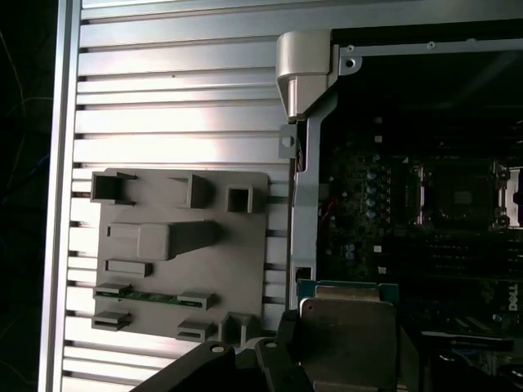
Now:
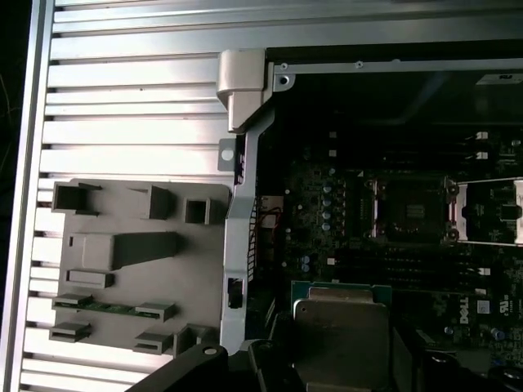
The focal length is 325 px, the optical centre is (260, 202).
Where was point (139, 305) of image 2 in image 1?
[180, 294]
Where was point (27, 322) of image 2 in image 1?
[66, 311]
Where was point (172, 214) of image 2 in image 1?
[210, 203]
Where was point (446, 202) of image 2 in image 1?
[495, 188]
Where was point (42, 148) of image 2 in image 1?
[75, 138]
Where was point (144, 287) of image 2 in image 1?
[183, 276]
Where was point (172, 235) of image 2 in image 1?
[211, 224]
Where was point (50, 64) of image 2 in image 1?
[79, 52]
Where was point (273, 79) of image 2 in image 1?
[338, 62]
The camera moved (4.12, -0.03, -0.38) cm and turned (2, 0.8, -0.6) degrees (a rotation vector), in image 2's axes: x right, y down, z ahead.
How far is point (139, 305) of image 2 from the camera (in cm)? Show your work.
Match in image 1: (180, 294)
Lens distortion: small
Without the rotation = (180, 294) rotated by (-2, -0.8, 0.6) degrees = (173, 306)
Parallax in x = 173 - 139 = 34 px
Pixels from centre = 173 - 260 = -87 px
Depth = (focal length × move right - pixels from centre × move ahead) / parallax = (325 × 4.12 - (-87) × (-0.38)) / 34 = (1339 - 33.06) / 34 = 1305.94 / 34 = 38.4 cm
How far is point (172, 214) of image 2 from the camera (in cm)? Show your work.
Match in image 1: (210, 203)
Lens distortion: small
Without the rotation = (210, 203) rotated by (-2, -0.8, 0.6) degrees = (205, 214)
Parallax in x = 205 - 172 = 33 px
Pixels from centre = 205 - 260 = -55 px
Depth = (focal length × move right - pixels from centre × move ahead) / parallax = (325 × 4.12 - (-55) × (-0.38)) / 33 = (1339 - 20.9) / 33 = 1318.1 / 33 = 39.9 cm
